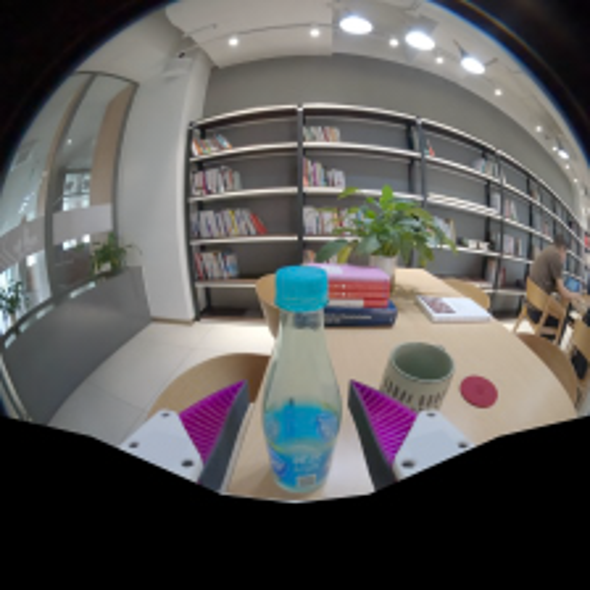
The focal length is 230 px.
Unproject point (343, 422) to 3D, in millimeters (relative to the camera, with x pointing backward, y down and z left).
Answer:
(-276, 176, -65)

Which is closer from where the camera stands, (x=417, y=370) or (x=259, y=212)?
(x=417, y=370)

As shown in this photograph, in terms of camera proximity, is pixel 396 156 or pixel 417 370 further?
pixel 396 156

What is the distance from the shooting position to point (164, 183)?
172.5cm

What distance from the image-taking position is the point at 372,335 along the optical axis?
505 millimetres

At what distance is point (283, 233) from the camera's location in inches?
85.24

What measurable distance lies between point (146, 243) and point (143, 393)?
149.6 centimetres

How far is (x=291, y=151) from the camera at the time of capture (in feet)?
5.999

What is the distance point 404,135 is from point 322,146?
3.111 ft

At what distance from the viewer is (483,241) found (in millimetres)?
1915

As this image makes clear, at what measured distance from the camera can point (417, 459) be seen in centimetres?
6.5

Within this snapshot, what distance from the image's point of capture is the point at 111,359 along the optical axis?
1495mm

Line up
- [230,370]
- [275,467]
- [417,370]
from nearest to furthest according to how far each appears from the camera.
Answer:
[275,467] < [417,370] < [230,370]

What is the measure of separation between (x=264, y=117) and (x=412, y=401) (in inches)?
93.56

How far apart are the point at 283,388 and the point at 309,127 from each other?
7.094ft

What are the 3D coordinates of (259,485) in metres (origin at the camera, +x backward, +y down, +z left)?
(-0.183, 0.212, 0.041)

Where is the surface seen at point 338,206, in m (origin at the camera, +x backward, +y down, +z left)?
(-2.010, -0.813, -0.393)

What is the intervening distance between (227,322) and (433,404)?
2.250m

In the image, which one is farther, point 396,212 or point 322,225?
point 322,225

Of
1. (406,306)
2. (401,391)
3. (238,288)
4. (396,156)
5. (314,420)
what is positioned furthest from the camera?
(238,288)

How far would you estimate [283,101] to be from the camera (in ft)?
5.612

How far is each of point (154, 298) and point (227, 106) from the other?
2261mm

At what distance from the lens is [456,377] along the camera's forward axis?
0.330 metres
